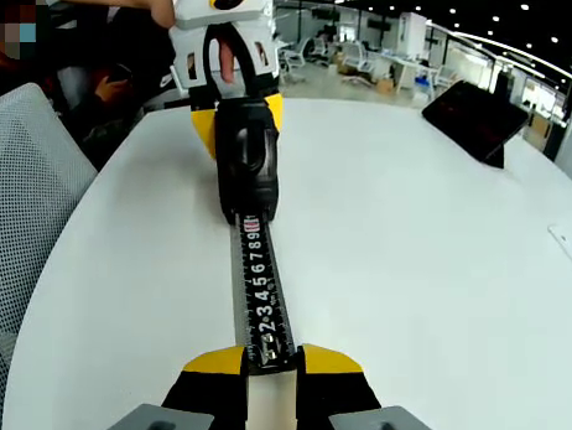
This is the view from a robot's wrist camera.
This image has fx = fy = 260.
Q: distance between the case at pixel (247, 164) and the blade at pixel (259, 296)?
Approximately 9.3 cm.

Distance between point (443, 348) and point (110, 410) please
I'd say 19.8 cm.

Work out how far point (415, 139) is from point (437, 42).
They're about 578.2 cm apart.

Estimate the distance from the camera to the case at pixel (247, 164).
Depth: 18.1 cm.

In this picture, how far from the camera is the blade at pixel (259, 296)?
Approximately 13.5 cm.

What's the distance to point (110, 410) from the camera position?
Depth: 8.7 cm.

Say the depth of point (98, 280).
It's about 15.4 cm away.

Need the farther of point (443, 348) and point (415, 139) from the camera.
The more distant is point (415, 139).

